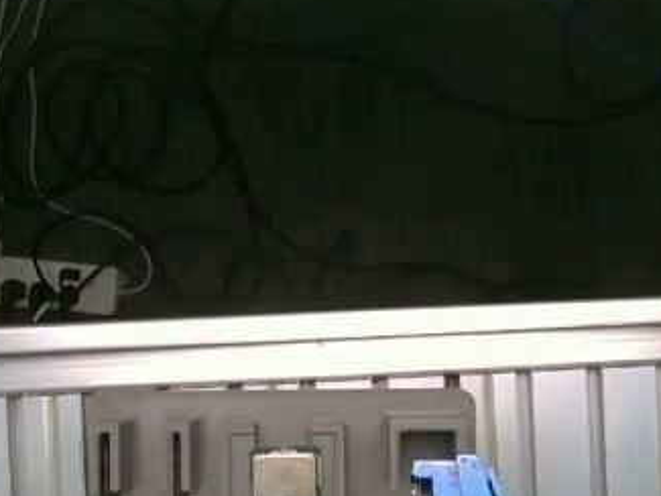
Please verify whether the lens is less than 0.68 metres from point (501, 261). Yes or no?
no
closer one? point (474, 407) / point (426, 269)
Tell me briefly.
Pretty sure it's point (474, 407).
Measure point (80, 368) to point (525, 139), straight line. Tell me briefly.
The distance is about 0.977 metres.
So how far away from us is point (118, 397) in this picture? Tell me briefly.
Around 0.442 metres.
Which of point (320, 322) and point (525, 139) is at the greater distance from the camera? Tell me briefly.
Point (525, 139) sits farther back.
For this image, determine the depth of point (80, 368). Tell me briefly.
0.449 metres from the camera.
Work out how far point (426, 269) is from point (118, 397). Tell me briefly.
Approximately 0.871 metres.
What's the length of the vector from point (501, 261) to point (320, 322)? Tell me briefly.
That's roughly 0.868 metres.
